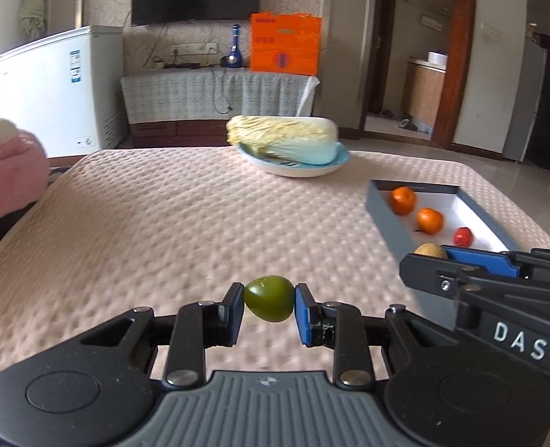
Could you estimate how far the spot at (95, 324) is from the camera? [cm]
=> 21.3 centimetres
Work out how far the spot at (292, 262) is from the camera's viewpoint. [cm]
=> 30.9 centimetres
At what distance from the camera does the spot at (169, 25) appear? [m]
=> 1.653 metres
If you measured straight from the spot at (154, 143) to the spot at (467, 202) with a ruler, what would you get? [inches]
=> 72.5 inches
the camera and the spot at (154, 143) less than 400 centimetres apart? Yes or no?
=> yes
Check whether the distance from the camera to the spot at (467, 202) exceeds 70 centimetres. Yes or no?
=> no
